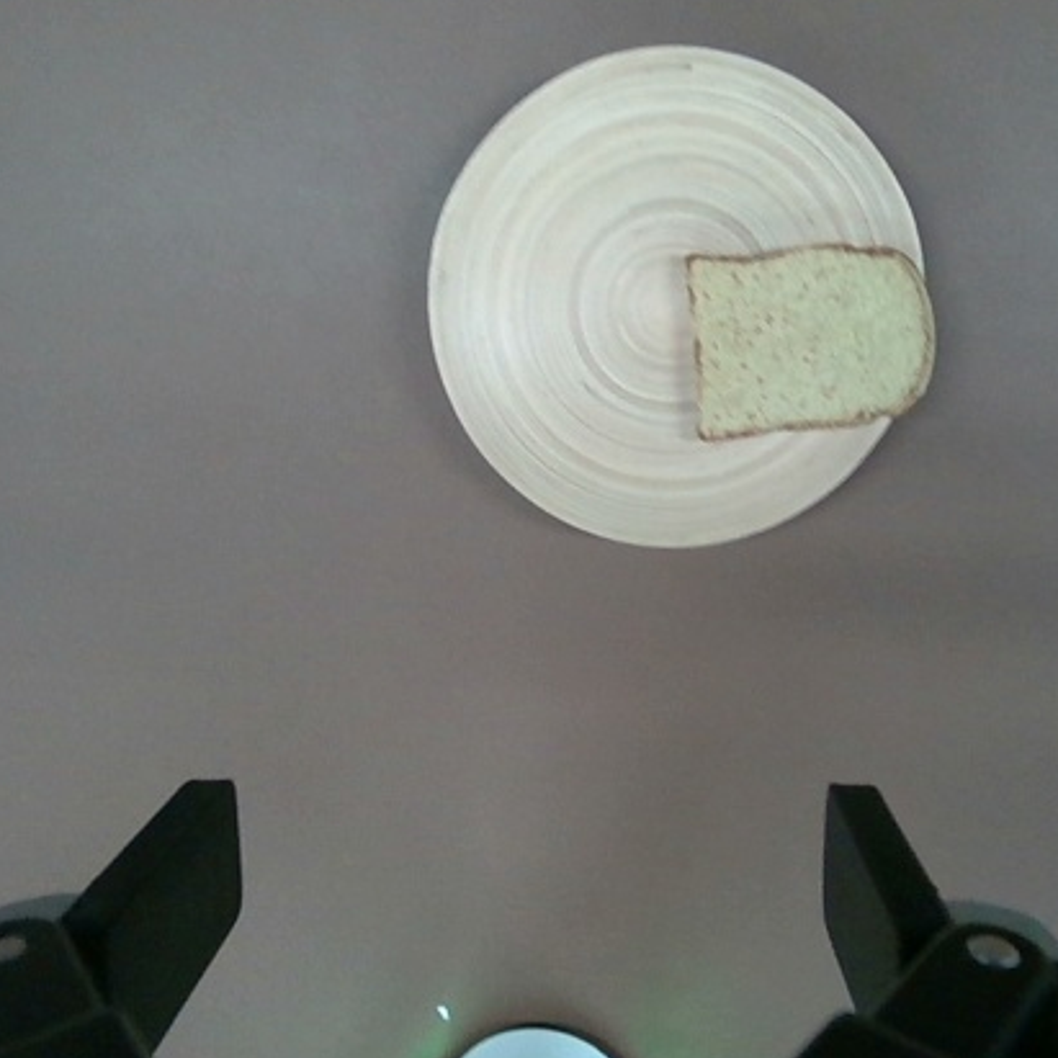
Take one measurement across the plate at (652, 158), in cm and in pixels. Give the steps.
Physical size ≈ 30.6 cm
Edge pixels: (614, 540), (723, 52)
Size in the image = √((723 - 614)² + (540 - 52)²) = 500 px
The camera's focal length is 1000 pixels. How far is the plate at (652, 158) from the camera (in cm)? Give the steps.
Distance = focal length × physical size / size in the image = 1000 × 30.6 / 500 = 61.2 cm
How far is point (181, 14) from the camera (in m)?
0.629
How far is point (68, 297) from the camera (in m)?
0.663
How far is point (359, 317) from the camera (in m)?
0.660
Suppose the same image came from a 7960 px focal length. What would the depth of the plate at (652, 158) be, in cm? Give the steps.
Distance = focal length × physical size / size in the image = 7960 × 30.6 / 500 = 487.2 cm
